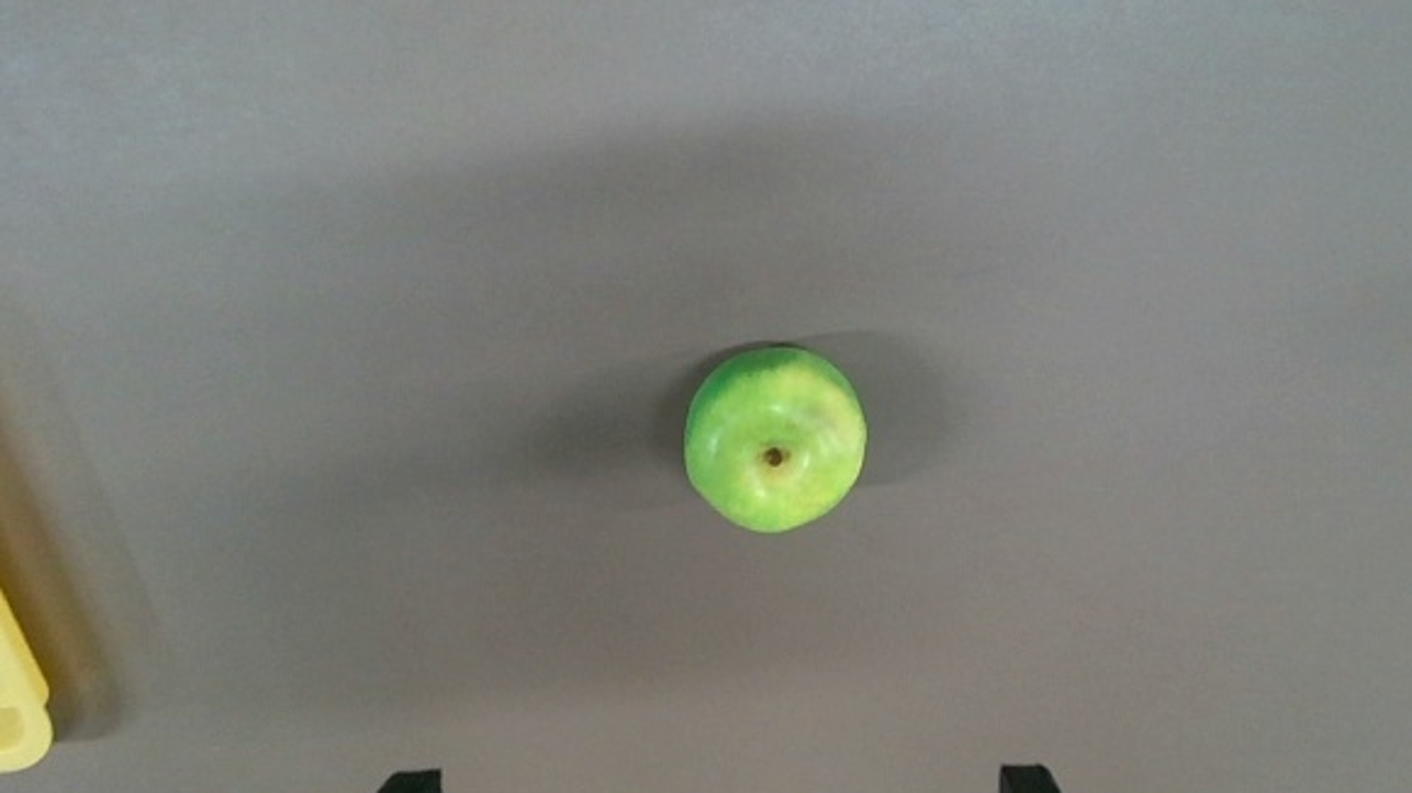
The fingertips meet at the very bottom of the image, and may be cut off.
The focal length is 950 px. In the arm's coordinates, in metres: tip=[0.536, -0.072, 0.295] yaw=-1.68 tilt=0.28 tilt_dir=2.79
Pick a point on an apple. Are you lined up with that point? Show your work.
Apple: at (775, 419)
Spot straight below the gripper: (794, 342)
Gap right in the picture ≈ -0.007 m
Gap up in the picture ≈ -0.023 m
Picture right, in the arm's axes = (cos(yaw), sin(yaw)) = (cos(-1.68), sin(-1.68)) = (-0.109, -0.994)
Picture up, in the arm's axes = (-sin(yaw), cos(yaw)) = (0.994, -0.109)
Move = gap right * picture right + gap up * picture up = -0.007 * (-0.109, -0.994) + (-0.023) * (0.994, -0.109) = (-0.022, 0.009) m
New position = tip + move = (0.536, -0.072) + (-0.022, 0.009) = (0.514, -0.063) m
Length of the move = sqrt((-0.022)^2 + 0.009^2) = 0.024 m
Lined up (within 0.02 m)? 0.024 >= 0.02, so no
